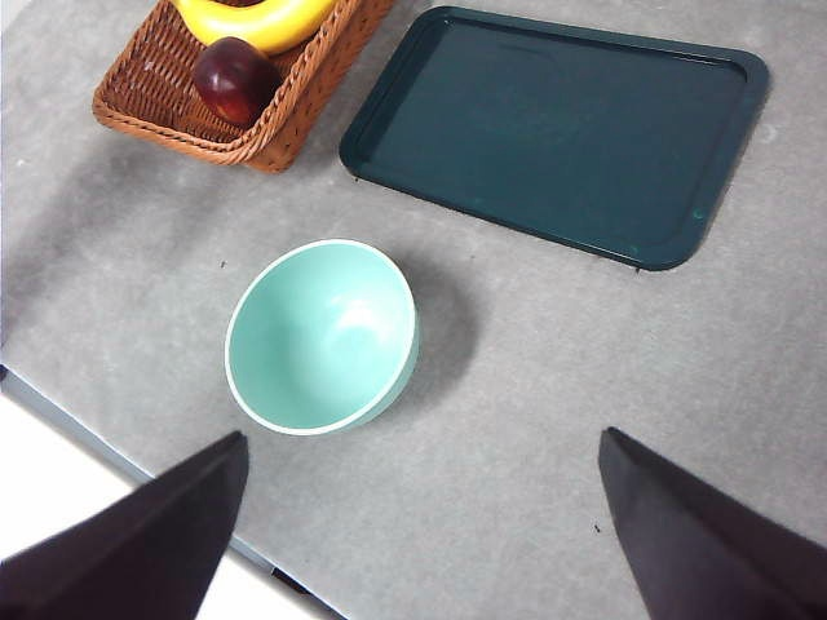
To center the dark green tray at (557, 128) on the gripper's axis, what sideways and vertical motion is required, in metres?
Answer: right by 0.092 metres and up by 0.042 metres
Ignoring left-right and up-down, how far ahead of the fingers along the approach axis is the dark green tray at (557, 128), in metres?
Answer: about 0.316 metres
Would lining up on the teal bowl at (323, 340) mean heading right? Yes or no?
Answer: no
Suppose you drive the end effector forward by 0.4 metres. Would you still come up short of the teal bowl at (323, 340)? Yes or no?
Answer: no
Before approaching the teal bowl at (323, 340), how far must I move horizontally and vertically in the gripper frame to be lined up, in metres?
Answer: left by 0.067 metres and down by 0.088 metres
